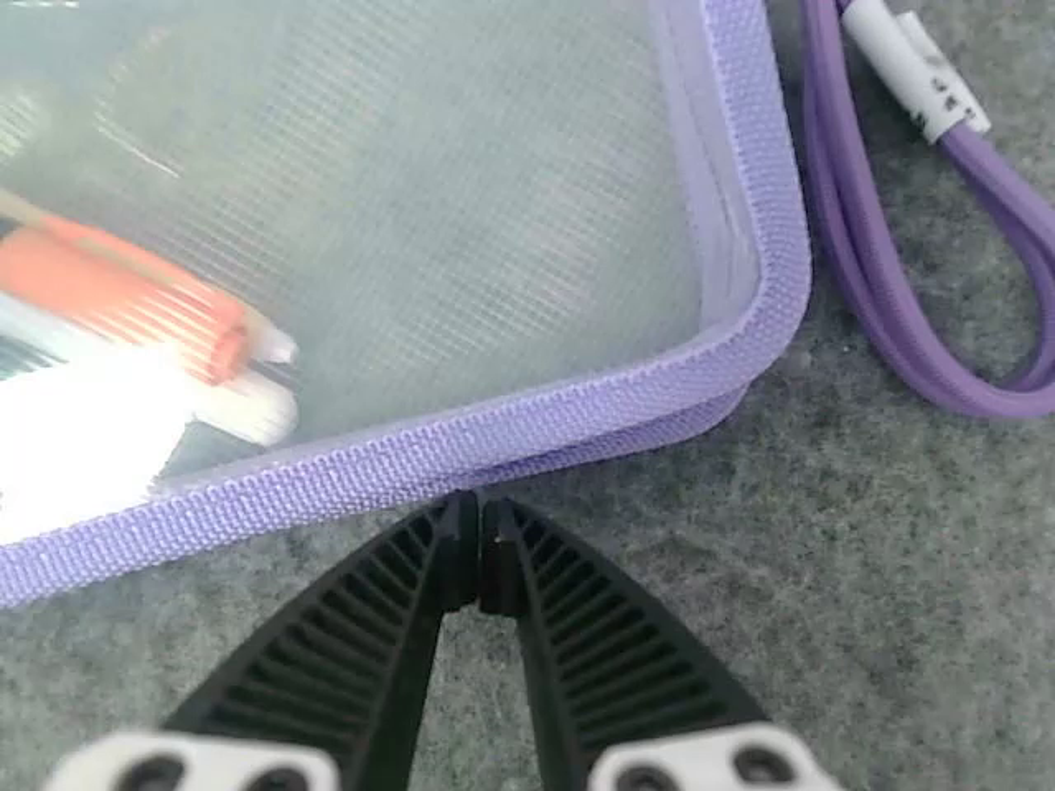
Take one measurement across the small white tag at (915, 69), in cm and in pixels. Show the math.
True span ≈ 1.3 cm
Endpoints: (890, 88), (940, 51)
Span in the image = √((940 - 890)² + (88 - 51)²) = 62 px
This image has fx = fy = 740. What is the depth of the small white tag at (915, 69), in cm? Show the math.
Distance = focal length × true span / span in the image = 740 × 1.3 / 62 = 15.5 cm
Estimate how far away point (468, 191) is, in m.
0.15
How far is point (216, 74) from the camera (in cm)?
15.0
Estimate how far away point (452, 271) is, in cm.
14.5
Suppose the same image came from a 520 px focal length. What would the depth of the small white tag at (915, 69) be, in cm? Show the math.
Distance = focal length × true span / span in the image = 520 × 1.3 / 62 = 10.9 cm
